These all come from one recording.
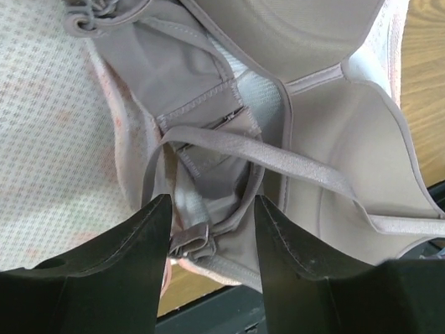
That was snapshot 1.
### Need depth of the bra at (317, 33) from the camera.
14.0 centimetres.

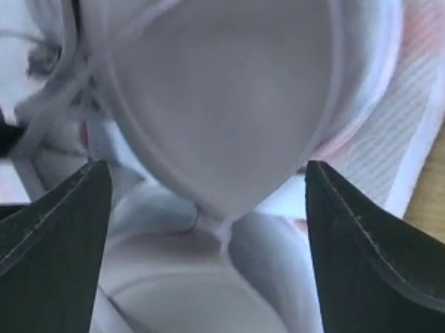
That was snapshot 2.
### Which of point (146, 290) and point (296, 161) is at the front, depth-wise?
Point (296, 161).

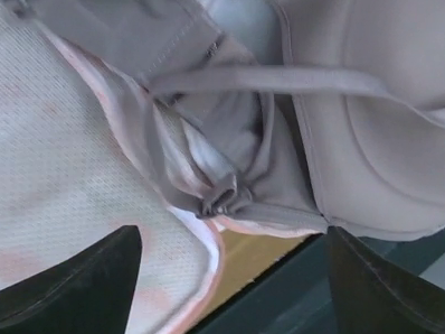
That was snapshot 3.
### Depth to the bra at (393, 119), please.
20.2 centimetres.

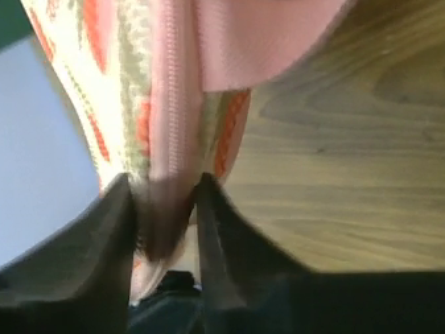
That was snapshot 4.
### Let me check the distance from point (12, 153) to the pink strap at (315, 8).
70.1 centimetres.

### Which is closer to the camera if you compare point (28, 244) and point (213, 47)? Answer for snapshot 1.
Point (213, 47).

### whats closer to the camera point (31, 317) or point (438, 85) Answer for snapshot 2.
Point (31, 317).

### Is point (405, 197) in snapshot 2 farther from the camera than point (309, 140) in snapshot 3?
Yes.

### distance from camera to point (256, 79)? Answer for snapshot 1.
15.3 centimetres.

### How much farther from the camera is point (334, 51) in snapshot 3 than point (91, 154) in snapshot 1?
2.7 centimetres.

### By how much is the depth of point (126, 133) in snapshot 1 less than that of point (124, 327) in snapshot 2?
15.5 centimetres.

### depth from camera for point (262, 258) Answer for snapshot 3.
27.9 centimetres.

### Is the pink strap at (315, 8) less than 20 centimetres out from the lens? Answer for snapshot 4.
Yes.

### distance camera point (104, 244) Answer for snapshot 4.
9.7 centimetres.

